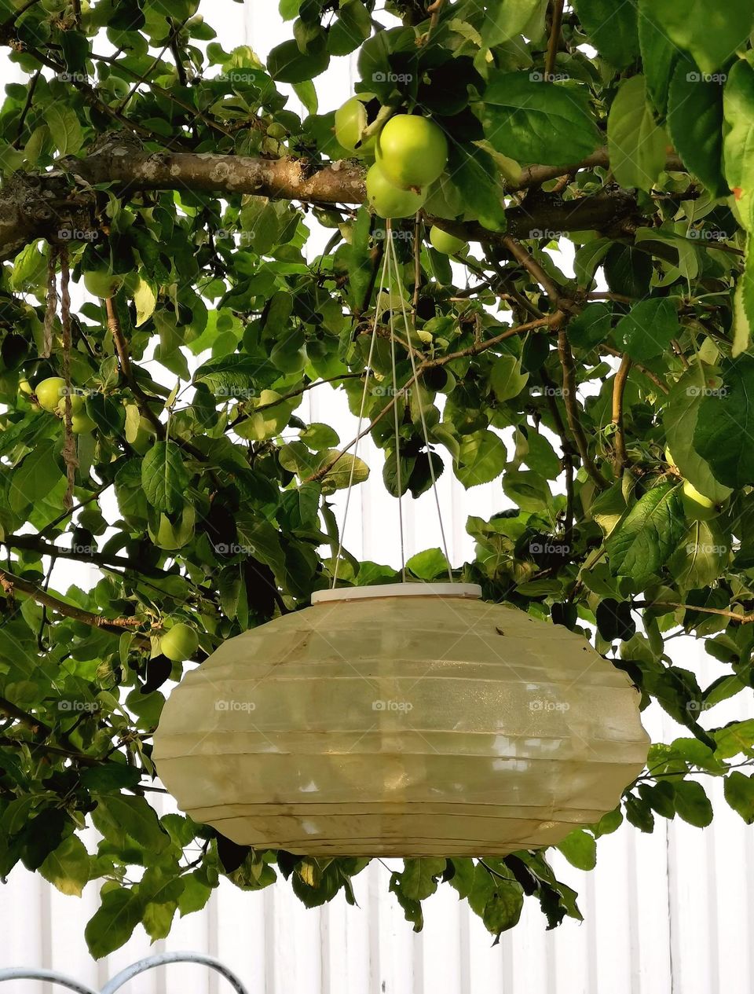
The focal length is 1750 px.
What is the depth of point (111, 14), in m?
1.644
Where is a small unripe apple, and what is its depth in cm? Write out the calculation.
Pixel: (411, 151)
Endpoints: (400, 115), (423, 186)
Size in pixels = √((423 − 400)² + (186 − 115)²) = 75 px
Actual size ≈ 4.4 cm
Depth = focal length × actual size ÷ size in pixels = 1750 × 4.4 ÷ 75 = 102.7 cm
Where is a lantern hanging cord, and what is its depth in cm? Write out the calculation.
Pixel: (394, 394)
Endpoints: (389, 221), (404, 581)
Size in pixels = √((404 − 389)² + (581 − 221)²) = 360 px
Actual size ≈ 26.3 cm
Depth = focal length × actual size ÷ size in pixels = 1750 × 26.3 ÷ 360 = 127.8 cm
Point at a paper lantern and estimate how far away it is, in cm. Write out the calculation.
Pixel: (400, 727)
Endpoints: (158, 735), (638, 723)
Size in pixels = √((638 − 158)² + (735 − 723)²) = 480 px
Actual size ≈ 31.3 cm
Depth = focal length × actual size ÷ size in pixels = 1750 × 31.3 ÷ 480 = 114.1 cm
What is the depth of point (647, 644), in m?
1.728
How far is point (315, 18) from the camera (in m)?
1.500
